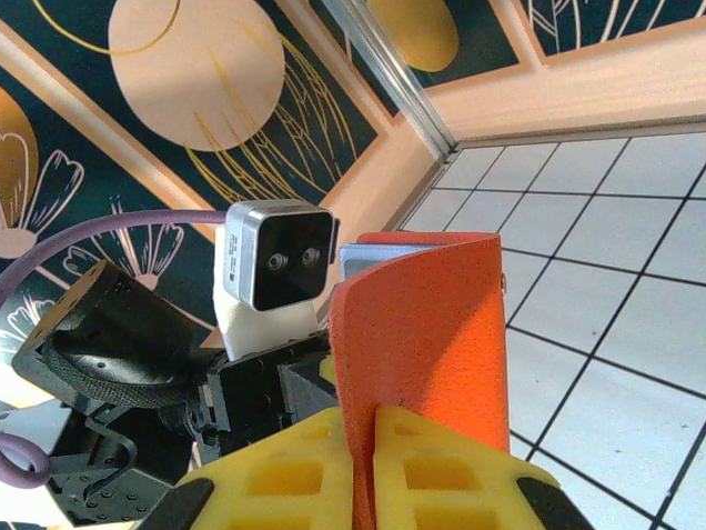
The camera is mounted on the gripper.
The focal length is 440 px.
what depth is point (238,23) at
26.3 in
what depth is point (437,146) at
34.5 in
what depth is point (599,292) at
17.5 in
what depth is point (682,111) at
20.6 in
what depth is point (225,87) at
26.5 in
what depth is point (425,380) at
4.7 in
